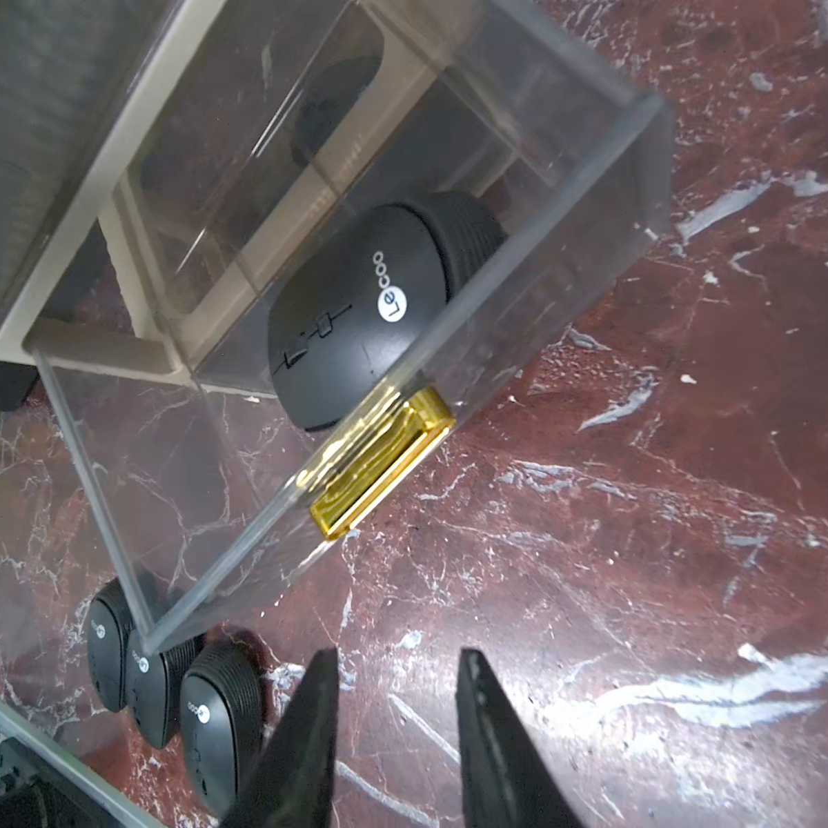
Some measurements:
### Tell me the end-effector-frame translation to the gold handle at (374,465). Answer in cm. A rough figure will do.
left: 1 centimetre, then up: 2 centimetres, then forward: 4 centimetres

